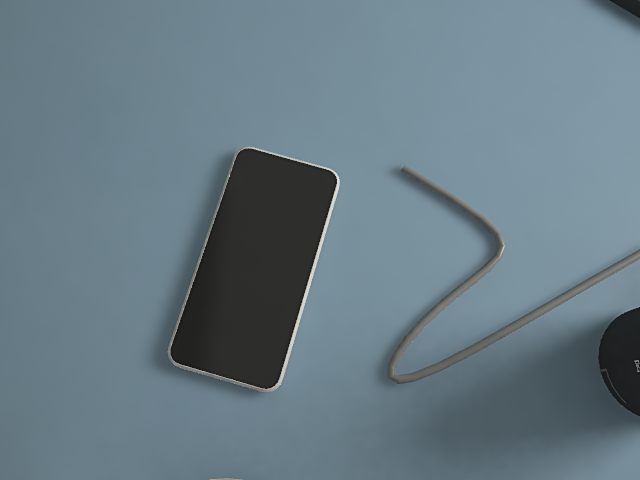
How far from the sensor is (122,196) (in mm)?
463

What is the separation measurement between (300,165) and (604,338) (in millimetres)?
235

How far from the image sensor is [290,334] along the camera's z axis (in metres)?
0.433

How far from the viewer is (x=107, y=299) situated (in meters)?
0.443

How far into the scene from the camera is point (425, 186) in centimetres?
46.9

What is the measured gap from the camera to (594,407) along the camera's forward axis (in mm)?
436

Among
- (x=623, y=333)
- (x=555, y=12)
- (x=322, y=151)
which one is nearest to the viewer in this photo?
(x=623, y=333)

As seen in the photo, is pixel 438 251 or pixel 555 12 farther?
pixel 555 12

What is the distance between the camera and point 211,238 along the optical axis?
448mm

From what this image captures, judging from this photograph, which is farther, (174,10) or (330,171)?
(174,10)

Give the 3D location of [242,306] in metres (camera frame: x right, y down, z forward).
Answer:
(-0.051, 0.044, 0.437)

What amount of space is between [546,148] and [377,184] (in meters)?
0.128

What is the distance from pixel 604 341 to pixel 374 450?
0.550 feet

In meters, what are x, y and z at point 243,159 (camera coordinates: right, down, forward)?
(-0.054, -0.056, 0.464)

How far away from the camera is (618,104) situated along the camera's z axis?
0.495 meters

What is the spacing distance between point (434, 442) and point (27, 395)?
26.3cm

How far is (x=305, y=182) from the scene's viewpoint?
18.16 inches

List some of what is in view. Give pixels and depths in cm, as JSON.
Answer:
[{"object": "phone", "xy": [255, 270], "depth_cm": 44.4}]
